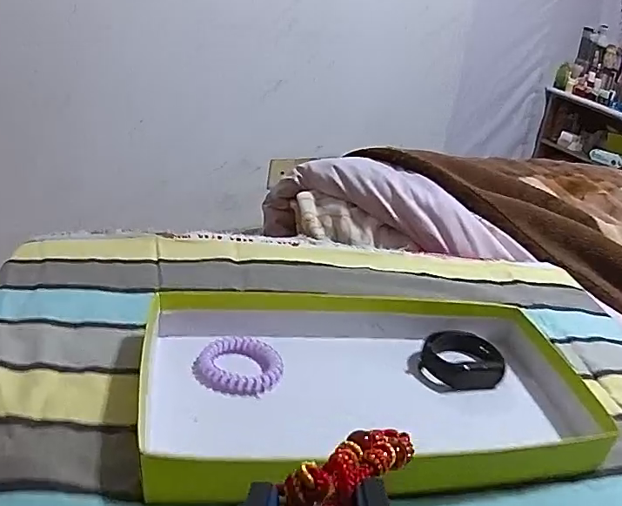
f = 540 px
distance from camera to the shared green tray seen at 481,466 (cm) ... 26
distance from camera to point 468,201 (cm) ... 79
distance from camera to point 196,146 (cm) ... 142
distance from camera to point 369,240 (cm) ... 77
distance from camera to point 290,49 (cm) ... 146
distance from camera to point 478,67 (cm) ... 199
